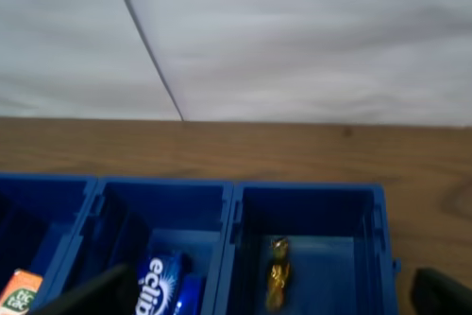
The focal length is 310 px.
How far does the hand have to reach forward to get level with the gold-wrapped candy near 278,274? (in inches) Reply in plain English.
The approach depth from the fingertips to the gold-wrapped candy near 278,274 is about 4 in.

Operator question: how far should I jog the arm left/right and up/down to center on the gold-wrapped candy near 278,274? (in inches) Reply in plain English.
Before approaching the gold-wrapped candy near 278,274, the arm must first move 0 in left and 4 in down.

